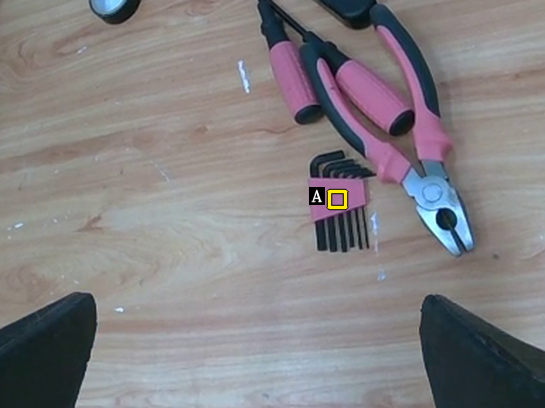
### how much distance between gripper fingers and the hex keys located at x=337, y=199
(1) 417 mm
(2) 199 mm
(2) 199 mm

